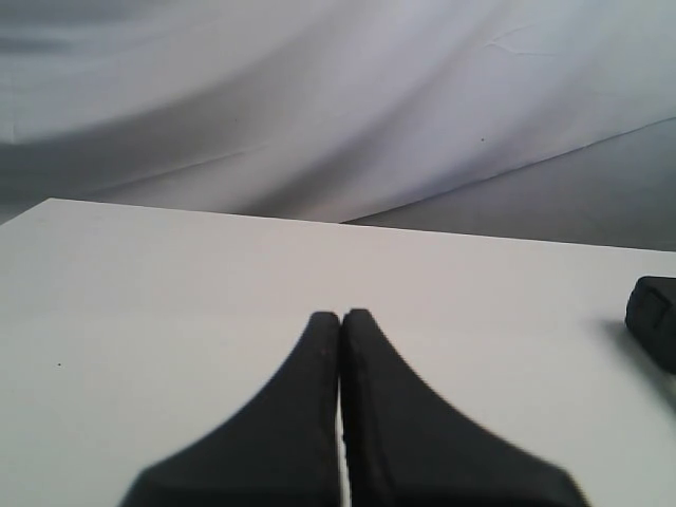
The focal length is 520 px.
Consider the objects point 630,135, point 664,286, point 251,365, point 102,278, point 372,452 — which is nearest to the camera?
point 372,452

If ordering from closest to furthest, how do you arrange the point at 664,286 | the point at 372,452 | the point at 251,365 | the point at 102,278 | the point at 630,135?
1. the point at 372,452
2. the point at 251,365
3. the point at 664,286
4. the point at 102,278
5. the point at 630,135

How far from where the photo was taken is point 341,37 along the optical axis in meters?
0.851

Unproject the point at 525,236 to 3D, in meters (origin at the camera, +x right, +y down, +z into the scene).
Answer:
(0.363, 0.011, 1.000)

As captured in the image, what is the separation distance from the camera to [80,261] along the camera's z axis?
0.586m

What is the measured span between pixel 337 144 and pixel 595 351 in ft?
1.863

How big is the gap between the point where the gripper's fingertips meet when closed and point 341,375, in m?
0.021

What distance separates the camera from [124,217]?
0.703m

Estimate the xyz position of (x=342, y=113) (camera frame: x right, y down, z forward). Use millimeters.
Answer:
(12, -202, 899)

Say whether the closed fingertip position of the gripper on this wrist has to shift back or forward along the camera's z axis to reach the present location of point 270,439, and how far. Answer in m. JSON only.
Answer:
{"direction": "back", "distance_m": 0.054}

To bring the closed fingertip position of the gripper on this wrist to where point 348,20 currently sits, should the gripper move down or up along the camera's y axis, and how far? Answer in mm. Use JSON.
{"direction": "up", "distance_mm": 369}

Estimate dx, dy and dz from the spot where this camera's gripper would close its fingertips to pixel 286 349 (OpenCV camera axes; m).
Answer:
(-0.045, 0.073, 0.337)

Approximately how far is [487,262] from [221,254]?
1.059ft

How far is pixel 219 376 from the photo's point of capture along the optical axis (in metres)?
0.421

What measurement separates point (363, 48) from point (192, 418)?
26.04 inches

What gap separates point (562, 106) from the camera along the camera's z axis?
2.880ft

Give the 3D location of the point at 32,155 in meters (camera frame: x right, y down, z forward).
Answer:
(-0.556, -0.136, 0.962)

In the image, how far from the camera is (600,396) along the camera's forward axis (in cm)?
42.3

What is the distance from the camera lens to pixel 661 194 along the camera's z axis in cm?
93.9

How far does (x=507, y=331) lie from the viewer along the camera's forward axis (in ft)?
1.648

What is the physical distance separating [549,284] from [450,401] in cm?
25.0

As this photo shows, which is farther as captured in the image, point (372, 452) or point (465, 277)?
point (465, 277)

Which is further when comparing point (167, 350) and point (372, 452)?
point (167, 350)

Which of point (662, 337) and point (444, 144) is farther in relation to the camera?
point (444, 144)

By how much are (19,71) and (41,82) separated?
0.048 meters

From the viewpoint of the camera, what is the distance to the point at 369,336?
101mm

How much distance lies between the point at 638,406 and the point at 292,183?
2.210 ft
